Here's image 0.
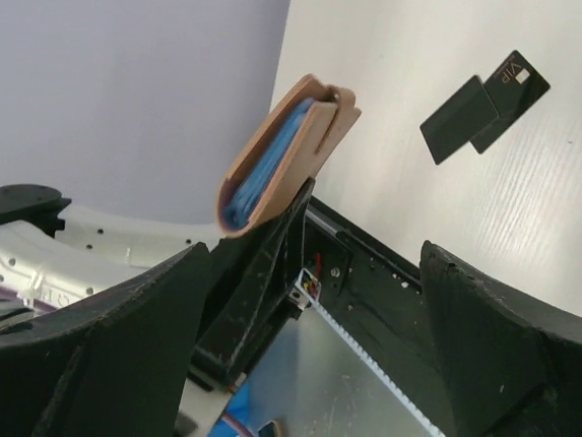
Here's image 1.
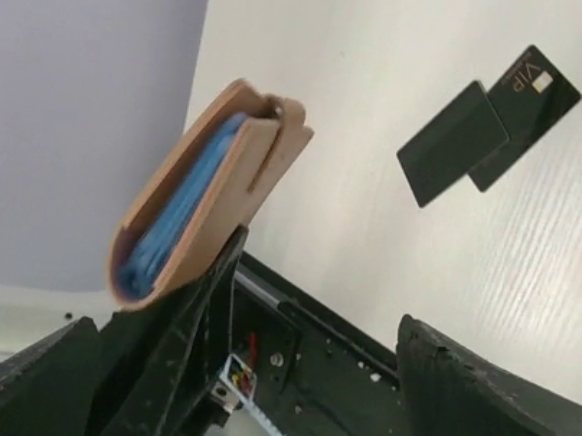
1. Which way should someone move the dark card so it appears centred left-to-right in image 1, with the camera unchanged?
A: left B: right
A
